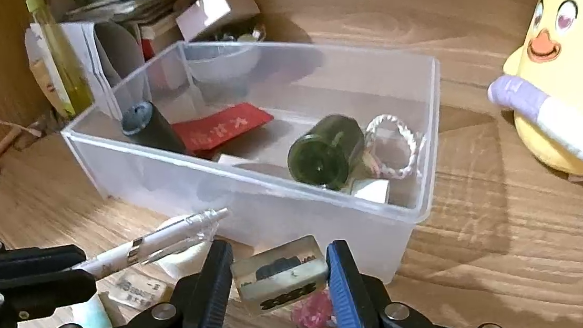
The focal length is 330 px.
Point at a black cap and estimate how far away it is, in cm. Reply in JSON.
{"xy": [149, 126], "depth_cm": 17.6}
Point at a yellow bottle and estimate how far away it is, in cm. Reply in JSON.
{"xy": [59, 58], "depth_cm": 32.1}
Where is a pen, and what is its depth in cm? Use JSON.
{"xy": [156, 242], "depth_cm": 15.0}
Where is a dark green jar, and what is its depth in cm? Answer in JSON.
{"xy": [327, 150], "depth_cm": 19.3}
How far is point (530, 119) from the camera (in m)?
0.172
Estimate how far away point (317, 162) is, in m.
0.199
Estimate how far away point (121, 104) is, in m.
0.261
